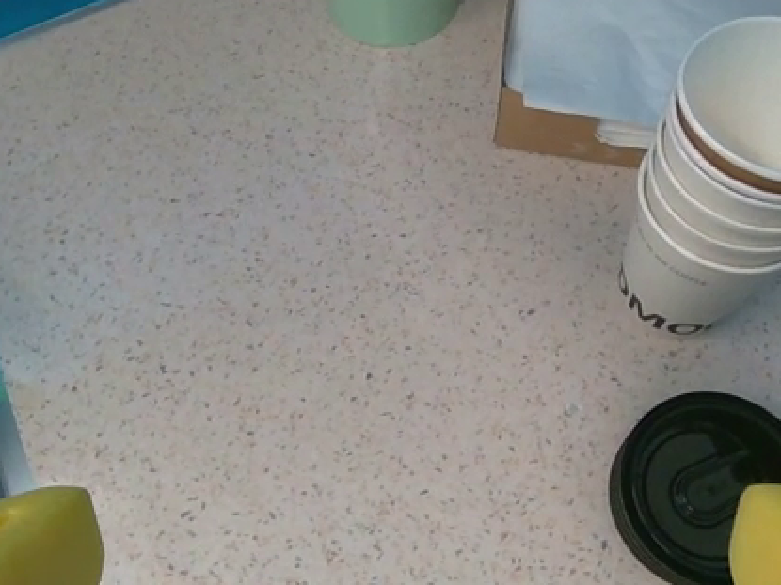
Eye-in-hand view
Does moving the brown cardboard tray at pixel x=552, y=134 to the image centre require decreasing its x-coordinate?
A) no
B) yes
B)
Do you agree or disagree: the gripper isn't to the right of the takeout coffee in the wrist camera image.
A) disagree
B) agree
B)
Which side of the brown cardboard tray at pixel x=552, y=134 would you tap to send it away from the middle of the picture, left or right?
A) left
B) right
A)
